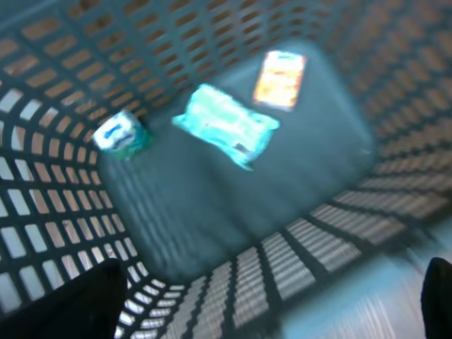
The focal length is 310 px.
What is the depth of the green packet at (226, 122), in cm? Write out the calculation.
True size ≈ 12.2 cm
Endpoints: (189, 100), (265, 147)
Size in the image = √((265 − 189)² + (147 − 100)²) = 89 px
Depth = focal length × true size / size in the image = 310 × 12.2 / 89 = 42.5 cm
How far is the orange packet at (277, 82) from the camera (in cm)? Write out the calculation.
True size ≈ 8.1 cm
Endpoints: (272, 106), (286, 51)
Size in the image = √((286 − 272)² + (106 − 51)²) = 57 px
Depth = focal length × true size / size in the image = 310 × 8.1 / 57 = 44.1 cm
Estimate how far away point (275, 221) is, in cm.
41.8
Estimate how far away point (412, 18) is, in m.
0.27
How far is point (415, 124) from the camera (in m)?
0.33
